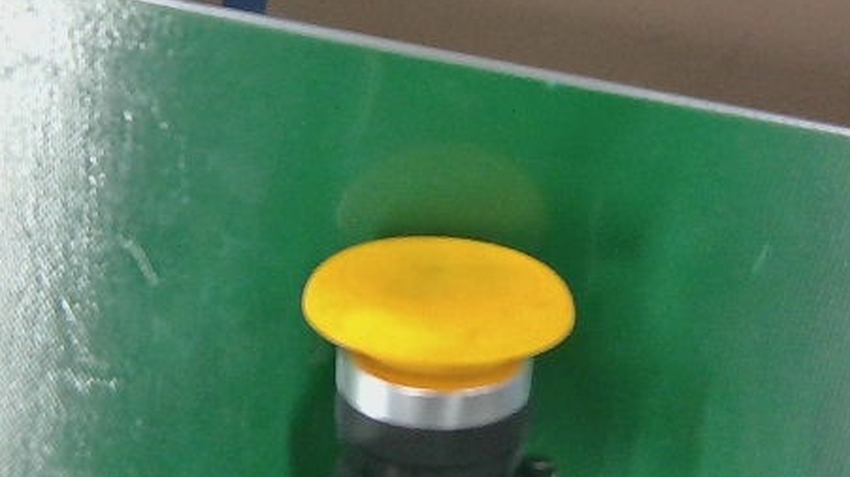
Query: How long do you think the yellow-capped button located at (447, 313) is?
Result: Roughly 41 millimeters.
